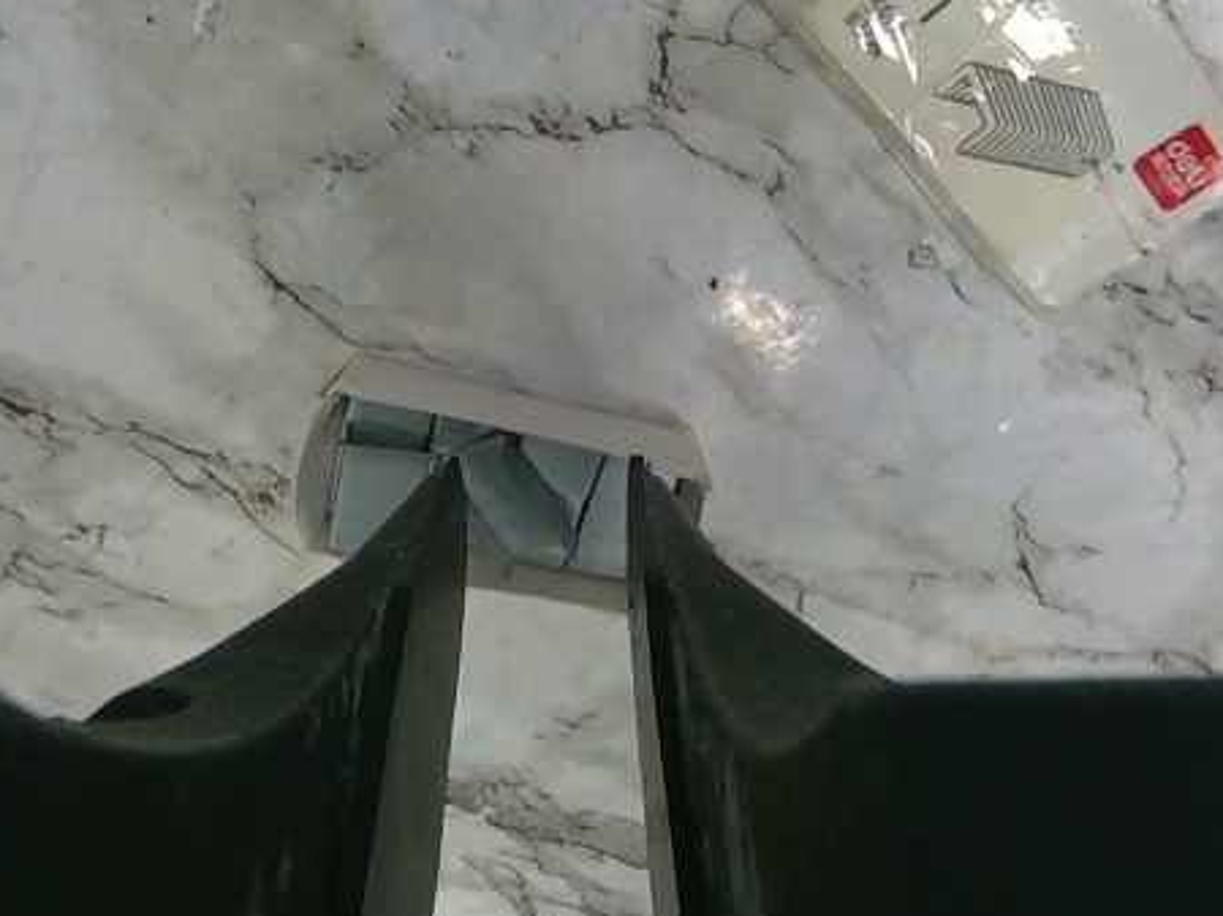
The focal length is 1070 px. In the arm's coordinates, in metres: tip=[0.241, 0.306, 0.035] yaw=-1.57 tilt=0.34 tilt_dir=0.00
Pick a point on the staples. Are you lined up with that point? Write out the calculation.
Staples: at (379, 485)
Where the gripper would land: (547, 454)
Error right in the picture ≈ -0.025 m
Error up in the picture ≈ -0.006 m
Picture right, in the arm's axes = (cos(yaw), sin(yaw)) = (cos(-1.57), sin(-1.57)) = (0.001, -1.000)
Picture up, in the arm's axes = (-sin(yaw), cos(yaw)) = (1.000, 0.001)
Move = error right × picture right + error up × picture up = -0.025 × (0.001, -1.000) + (-0.006) × (1.000, 0.001) = (-0.006, 0.025) m
Goal = tip + move = (0.241, 0.306) + (-0.006, 0.025) = (0.235, 0.331) m
Distance to move = √((-0.006)² + 0.025²) = 0.026 m
Lined up (within 0.02 m)? 0.026 ≥ 0.02, so no
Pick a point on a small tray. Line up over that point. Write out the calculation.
Small tray: at (501, 400)
Where the gripper would land: (547, 454)
Error right in the picture ≈ -0.007 m
Error up in the picture ≈ 0.005 m
Picture right, in the arm's axes = (cos(yaw), sin(yaw)) = (cos(-1.57), sin(-1.57)) = (0.001, -1.000)
Picture up, in the arm's axes = (-sin(yaw), cos(yaw)) = (1.000, 0.001)
Move = error right × picture right + error up × picture up = -0.007 × (0.001, -1.000) + 0.005 × (1.000, 0.001) = (0.005, 0.007) m
Goal = tip + move = (0.241, 0.306) + (0.005, 0.007) = (0.246, 0.313) m
Distance to move = √(0.005² + 0.007²) = 0.009 m
Already lined up (within 0.02 m)? 0.009 < 0.02, so yes
